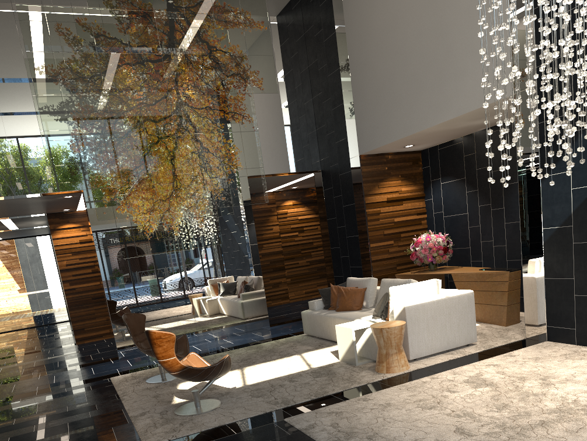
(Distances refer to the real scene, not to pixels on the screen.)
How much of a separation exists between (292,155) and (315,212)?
3.58 m

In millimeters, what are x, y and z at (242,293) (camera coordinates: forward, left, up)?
(9312, 945, -1327)

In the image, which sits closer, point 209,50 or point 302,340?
point 302,340

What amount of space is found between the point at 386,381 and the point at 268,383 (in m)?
1.36

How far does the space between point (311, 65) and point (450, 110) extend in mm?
3849

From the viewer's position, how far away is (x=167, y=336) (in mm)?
4614

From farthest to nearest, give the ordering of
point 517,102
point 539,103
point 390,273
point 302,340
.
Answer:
point 390,273, point 302,340, point 539,103, point 517,102

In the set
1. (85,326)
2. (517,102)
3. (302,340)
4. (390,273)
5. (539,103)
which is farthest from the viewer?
(85,326)

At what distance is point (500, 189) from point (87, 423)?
6588 millimetres

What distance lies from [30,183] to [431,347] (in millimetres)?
6435

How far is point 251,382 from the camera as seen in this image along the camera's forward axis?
5634 millimetres

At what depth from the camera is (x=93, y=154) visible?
763 centimetres

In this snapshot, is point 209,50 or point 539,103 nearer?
point 539,103

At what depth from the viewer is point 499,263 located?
7989 millimetres

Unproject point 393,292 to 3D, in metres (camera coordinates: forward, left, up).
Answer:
(5.86, -1.17, -0.82)

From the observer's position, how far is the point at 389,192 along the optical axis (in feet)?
30.2

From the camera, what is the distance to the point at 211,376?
4888 millimetres

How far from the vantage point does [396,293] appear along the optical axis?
5.85 metres

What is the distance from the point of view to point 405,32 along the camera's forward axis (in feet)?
25.4

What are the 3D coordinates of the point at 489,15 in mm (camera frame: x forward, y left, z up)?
(6401, -2211, 2241)

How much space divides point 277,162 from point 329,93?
1.49m

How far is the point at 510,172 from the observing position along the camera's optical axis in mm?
7777

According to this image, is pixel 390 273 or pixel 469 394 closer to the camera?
pixel 469 394
